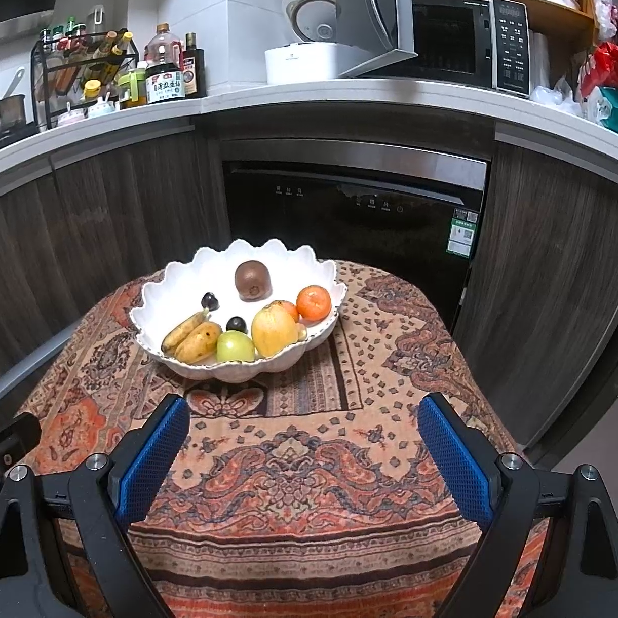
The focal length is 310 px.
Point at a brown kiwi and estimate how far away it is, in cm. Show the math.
Position in the image: (252, 279)
Edge pixels: (248, 260), (256, 301)
Span in pixels = sqrt((256 - 248)**2 + (301 - 260)**2) = 42 px
True span ~ 6.3 cm
Distance from the camera = focal length * true span / span in pixels = 310 * 6.3 / 42 = 46.5 cm
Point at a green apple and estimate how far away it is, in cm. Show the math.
Position in the image: (235, 347)
Edge pixels: (216, 346), (253, 346)
Span in pixels = 253 - 216 = 37 px
True span ~ 4.3 cm
Distance from the camera = focal length * true span / span in pixels = 310 * 4.3 / 37 = 36.0 cm
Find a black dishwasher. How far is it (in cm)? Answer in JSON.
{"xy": [349, 213], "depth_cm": 59.2}
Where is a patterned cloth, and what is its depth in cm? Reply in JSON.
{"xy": [299, 466], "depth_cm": 26.7}
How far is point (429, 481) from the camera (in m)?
0.240
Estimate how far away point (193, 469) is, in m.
0.262
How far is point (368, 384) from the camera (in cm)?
34.7
